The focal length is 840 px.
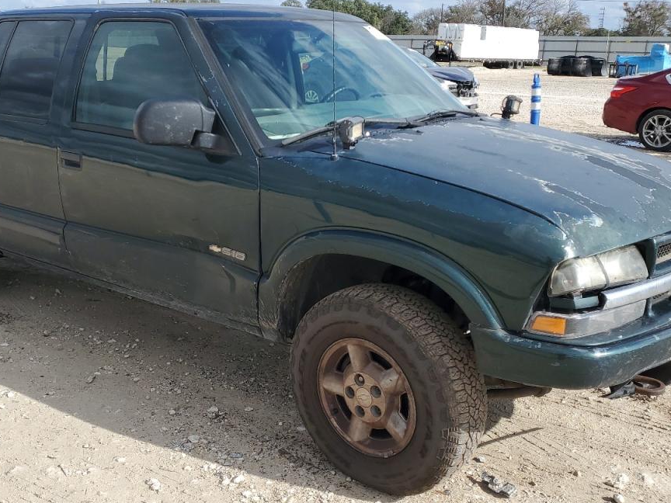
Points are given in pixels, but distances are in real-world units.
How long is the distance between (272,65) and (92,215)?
1.25 metres

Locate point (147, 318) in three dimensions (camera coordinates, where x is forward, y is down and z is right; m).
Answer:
(5.39, 0.44, -1.22)

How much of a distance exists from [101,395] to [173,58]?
5.80 ft

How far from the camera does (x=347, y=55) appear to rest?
430 centimetres

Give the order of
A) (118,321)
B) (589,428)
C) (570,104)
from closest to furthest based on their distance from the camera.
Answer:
(589,428), (118,321), (570,104)

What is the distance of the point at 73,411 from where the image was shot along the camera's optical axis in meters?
4.14

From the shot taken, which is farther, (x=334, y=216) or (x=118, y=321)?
(x=118, y=321)

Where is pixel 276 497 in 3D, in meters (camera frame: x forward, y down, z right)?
(3.43, 1.01, -0.25)

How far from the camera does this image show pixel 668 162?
4137mm

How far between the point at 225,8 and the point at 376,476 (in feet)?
7.82

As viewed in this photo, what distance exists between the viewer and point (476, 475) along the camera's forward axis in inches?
143

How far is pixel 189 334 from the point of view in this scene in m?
5.15

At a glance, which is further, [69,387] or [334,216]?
[69,387]

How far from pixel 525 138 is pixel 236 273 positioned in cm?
149

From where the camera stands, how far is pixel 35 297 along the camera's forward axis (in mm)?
5823

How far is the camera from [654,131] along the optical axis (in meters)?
13.5

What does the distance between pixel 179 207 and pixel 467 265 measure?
4.92 feet

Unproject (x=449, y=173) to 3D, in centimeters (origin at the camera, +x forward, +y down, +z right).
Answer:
(325, -30, 44)

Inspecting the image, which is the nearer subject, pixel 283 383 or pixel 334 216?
pixel 334 216

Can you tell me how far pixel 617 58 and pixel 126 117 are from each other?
43911mm

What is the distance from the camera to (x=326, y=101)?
394 cm

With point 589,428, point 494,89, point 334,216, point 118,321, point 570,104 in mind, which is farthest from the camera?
point 494,89

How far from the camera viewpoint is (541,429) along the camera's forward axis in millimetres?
4051
